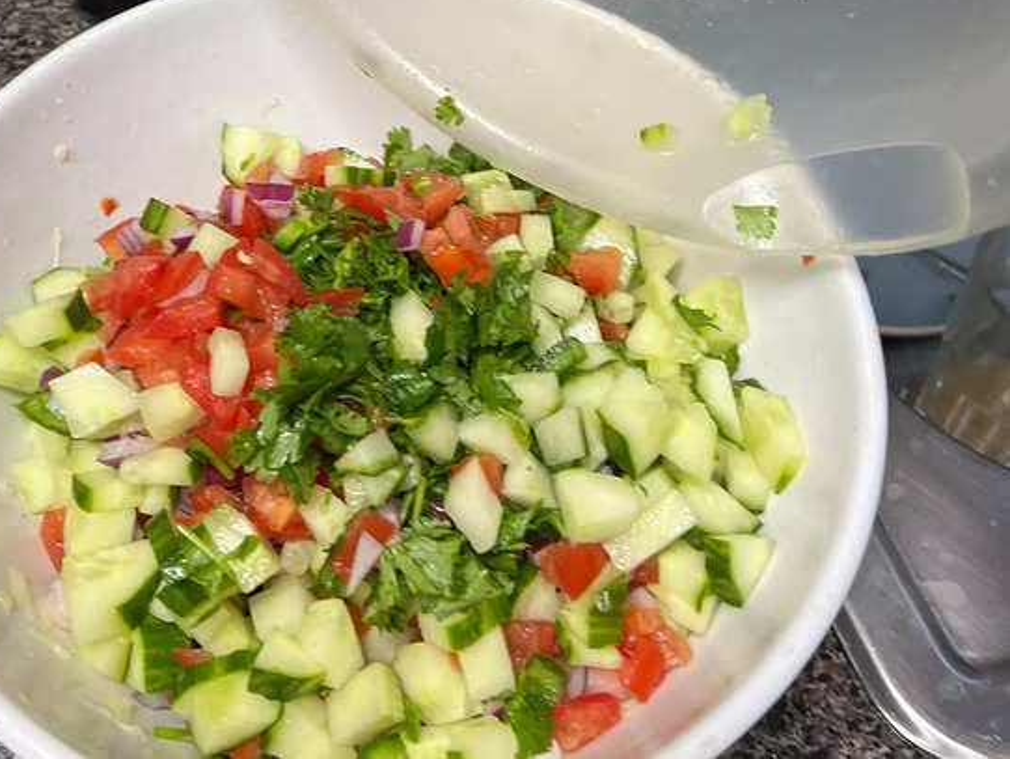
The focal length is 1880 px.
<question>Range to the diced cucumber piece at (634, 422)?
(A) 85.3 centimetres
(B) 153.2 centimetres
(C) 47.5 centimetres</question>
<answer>C</answer>
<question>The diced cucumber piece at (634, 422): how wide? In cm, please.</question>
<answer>1.7 centimetres</answer>
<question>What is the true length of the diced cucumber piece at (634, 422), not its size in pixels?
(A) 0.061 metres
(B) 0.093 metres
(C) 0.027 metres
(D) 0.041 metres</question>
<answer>C</answer>
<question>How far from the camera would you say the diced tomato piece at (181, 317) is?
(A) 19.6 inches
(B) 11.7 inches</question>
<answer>A</answer>
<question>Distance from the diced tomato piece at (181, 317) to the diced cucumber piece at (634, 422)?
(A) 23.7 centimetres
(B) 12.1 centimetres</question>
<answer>B</answer>
